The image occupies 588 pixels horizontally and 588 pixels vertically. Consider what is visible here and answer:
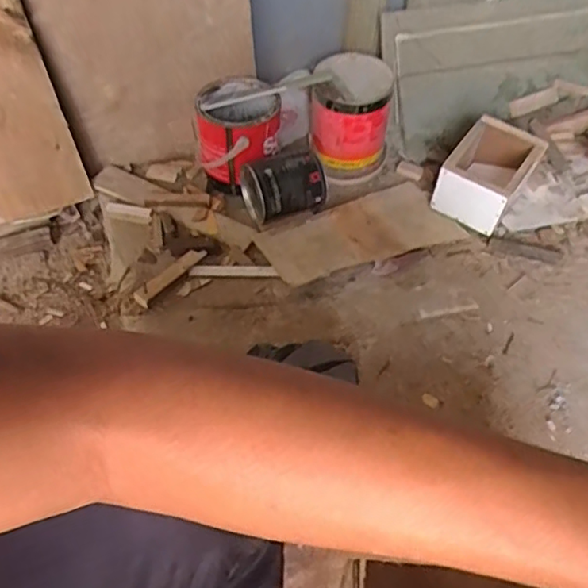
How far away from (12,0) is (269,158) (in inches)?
19.21

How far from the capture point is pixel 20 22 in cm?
92.5

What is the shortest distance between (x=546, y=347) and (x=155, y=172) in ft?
2.544

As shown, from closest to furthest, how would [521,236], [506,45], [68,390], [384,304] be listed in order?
[68,390] < [384,304] < [521,236] < [506,45]

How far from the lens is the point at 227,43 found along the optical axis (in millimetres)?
1088

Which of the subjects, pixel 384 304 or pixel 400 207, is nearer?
pixel 384 304

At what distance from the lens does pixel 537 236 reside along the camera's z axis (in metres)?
1.068

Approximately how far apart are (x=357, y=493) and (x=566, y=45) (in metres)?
1.275

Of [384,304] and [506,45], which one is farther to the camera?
[506,45]

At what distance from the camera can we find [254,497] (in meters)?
0.214

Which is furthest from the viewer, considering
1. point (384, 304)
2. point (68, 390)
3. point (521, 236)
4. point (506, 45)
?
point (506, 45)

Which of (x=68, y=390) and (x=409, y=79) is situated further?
(x=409, y=79)

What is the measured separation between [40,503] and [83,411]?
0.035 meters

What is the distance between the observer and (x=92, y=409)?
209mm

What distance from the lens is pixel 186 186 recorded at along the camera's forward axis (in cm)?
111.3

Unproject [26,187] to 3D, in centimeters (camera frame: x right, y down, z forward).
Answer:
(-49.0, -19.5, 107.4)

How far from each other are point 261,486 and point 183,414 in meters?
0.038

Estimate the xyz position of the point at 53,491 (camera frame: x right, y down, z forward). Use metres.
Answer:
(-0.084, 0.069, 0.202)

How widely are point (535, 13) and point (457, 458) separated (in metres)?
1.223

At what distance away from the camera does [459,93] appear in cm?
118.2

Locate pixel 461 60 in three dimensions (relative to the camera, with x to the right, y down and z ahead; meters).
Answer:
(0.326, -0.455, 1.162)

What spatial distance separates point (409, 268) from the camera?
1007 mm

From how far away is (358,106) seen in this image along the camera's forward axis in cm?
106.8
